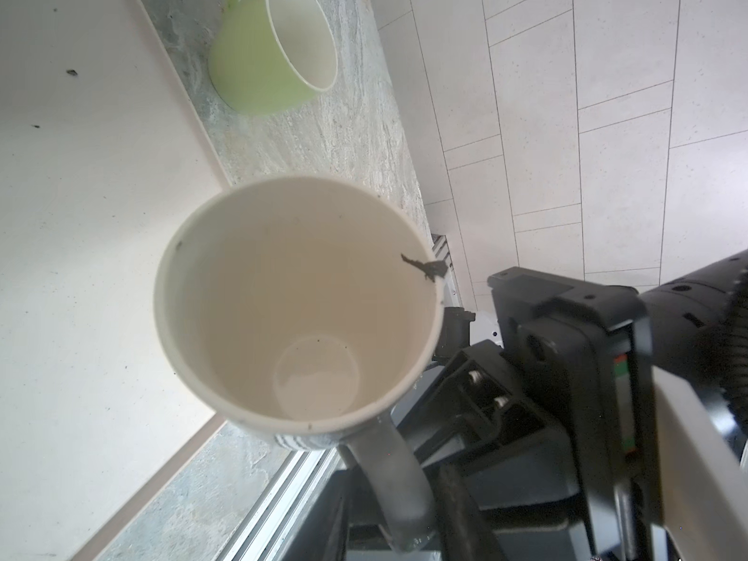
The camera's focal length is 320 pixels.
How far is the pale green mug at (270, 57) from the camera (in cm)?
29.3
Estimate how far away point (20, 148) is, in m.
0.20
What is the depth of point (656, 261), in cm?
64.6
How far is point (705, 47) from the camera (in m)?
0.47
